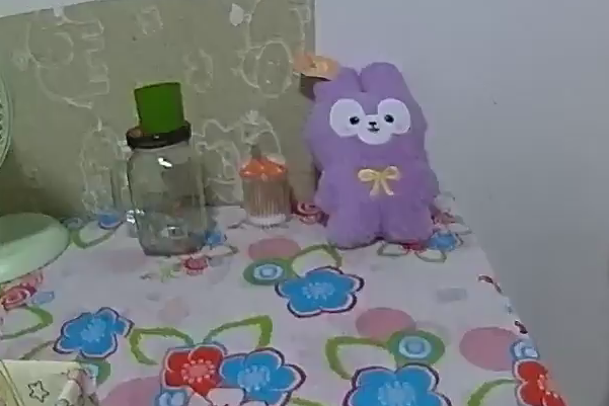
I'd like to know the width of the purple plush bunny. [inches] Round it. 5 in
